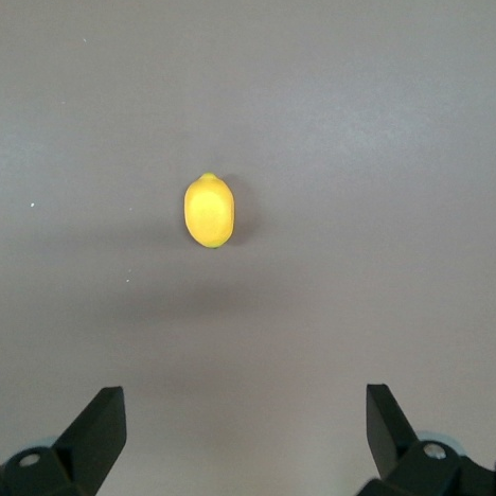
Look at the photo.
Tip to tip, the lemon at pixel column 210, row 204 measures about 9 centimetres.
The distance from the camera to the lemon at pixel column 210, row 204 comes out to 48 centimetres.
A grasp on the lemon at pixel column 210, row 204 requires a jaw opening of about 6 centimetres.
